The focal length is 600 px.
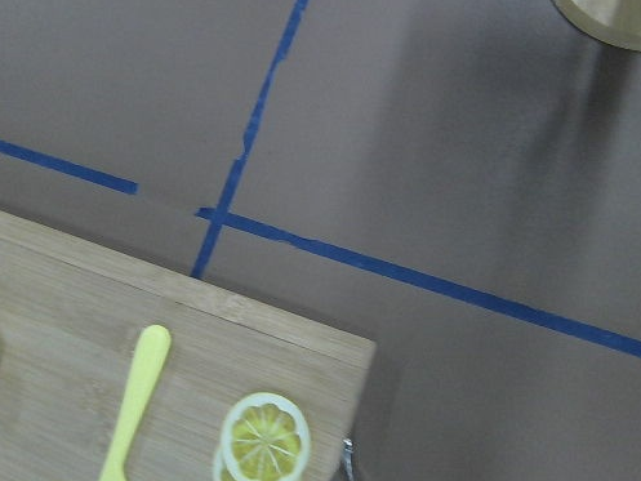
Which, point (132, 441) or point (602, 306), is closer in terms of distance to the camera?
point (602, 306)

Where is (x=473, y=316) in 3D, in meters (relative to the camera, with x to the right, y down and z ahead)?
(0.102, 0.050, 0.395)

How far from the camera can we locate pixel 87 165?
0.478 m

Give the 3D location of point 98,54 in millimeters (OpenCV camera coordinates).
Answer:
(-185, -155, 497)

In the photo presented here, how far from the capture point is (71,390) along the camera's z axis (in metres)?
0.424

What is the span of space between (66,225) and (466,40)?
1.104 feet

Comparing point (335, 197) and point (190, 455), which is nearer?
point (190, 455)

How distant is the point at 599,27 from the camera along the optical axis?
40.8cm

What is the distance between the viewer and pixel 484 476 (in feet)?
1.235

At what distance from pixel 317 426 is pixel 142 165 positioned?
0.238m

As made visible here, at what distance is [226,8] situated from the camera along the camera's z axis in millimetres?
481

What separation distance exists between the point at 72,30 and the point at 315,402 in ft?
1.216

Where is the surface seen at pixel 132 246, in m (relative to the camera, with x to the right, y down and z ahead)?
(-0.142, 0.005, 0.456)

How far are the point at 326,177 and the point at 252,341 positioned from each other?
5.03 inches

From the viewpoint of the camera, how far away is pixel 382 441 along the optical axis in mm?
392

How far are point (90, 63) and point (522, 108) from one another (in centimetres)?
34.9

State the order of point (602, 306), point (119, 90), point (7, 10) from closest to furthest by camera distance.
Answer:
point (602, 306), point (119, 90), point (7, 10)

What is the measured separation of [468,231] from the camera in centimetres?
40.6

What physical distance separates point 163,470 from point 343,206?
0.697 ft

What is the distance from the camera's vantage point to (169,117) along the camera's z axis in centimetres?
47.2

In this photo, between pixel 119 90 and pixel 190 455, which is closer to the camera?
pixel 190 455

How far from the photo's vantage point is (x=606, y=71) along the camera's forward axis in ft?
1.337

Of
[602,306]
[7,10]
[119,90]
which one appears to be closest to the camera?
[602,306]
